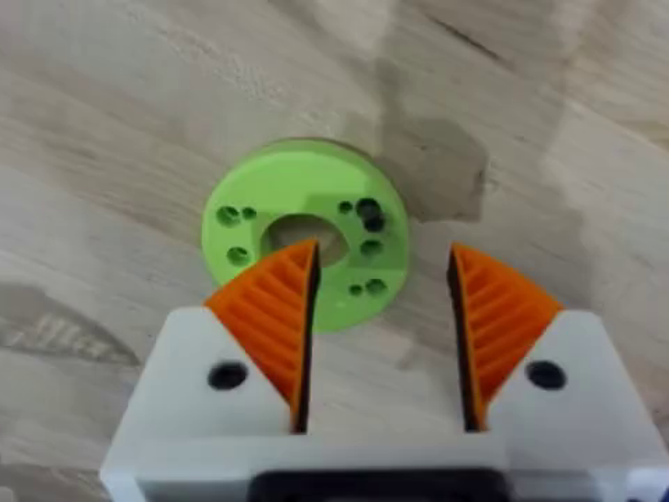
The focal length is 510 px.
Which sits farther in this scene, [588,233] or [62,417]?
[62,417]

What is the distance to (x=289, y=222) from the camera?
231 millimetres

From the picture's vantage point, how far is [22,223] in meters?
0.250

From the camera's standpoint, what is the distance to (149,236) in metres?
0.246

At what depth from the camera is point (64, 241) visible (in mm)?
253

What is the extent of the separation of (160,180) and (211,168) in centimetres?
2.4

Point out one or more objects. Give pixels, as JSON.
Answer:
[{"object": "green disc", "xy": [305, 232]}]

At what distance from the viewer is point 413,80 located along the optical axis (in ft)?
0.644

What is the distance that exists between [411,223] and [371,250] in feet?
0.079

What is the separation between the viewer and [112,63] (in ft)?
0.681

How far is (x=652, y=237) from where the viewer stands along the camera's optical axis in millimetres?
217

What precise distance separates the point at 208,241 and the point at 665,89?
193 millimetres

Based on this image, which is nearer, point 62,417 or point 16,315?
point 16,315

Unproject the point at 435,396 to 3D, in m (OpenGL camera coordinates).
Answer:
(0.055, -0.080, -0.277)

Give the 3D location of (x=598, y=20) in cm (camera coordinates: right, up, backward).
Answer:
(9.6, 8.4, -17.8)

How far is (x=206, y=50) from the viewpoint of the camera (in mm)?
200

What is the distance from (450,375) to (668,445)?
0.135 m

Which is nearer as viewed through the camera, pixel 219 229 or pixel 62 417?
pixel 219 229
